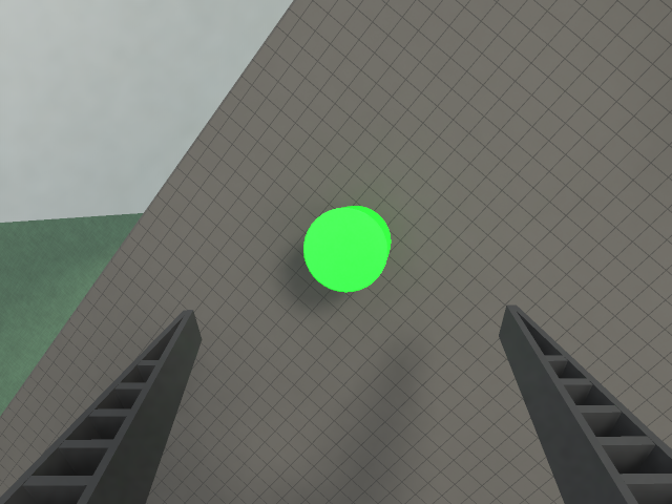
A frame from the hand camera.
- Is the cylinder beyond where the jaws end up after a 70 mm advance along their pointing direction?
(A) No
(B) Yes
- (A) No
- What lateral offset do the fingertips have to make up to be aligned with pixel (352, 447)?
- Right: 3 mm
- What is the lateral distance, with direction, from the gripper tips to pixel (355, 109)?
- Right: 3 mm
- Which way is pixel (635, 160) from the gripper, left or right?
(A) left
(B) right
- (B) right
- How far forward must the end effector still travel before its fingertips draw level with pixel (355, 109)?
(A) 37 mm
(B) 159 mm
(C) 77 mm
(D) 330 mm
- (C) 77 mm
